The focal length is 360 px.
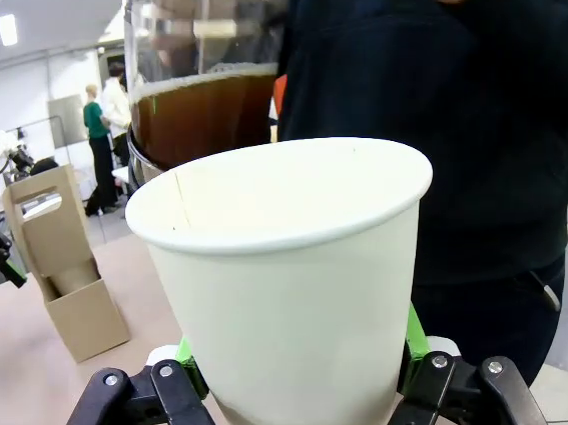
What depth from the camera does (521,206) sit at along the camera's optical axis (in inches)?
9.89

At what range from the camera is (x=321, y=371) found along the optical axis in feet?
0.26

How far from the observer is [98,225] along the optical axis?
12.082 feet

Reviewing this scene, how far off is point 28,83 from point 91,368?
20.496 ft

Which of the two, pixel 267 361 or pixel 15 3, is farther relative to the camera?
pixel 15 3

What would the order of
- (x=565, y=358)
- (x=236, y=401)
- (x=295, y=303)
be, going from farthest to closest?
(x=565, y=358) → (x=236, y=401) → (x=295, y=303)

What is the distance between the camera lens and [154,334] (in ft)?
1.39

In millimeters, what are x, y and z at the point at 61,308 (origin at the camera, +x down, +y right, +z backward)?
(110, -258, -359)

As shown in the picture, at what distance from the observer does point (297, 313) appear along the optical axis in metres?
0.07

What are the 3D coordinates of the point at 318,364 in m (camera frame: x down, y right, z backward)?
(0.035, 0.008, -0.079)

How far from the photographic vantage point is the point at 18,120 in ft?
15.35

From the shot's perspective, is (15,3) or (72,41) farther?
(72,41)

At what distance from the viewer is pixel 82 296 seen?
1.228ft

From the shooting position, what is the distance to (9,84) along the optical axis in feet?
14.54

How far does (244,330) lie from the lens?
0.244 ft

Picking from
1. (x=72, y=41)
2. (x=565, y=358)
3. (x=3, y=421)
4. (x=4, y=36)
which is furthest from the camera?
(x=72, y=41)

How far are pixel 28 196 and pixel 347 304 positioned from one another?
0.46m

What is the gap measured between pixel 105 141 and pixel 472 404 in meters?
4.79

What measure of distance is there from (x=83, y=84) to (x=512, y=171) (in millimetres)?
6532

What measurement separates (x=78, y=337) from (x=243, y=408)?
1.260 feet

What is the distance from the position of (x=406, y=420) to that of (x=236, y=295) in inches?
2.04

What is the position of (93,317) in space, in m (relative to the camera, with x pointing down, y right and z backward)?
(0.125, -0.229, -0.386)
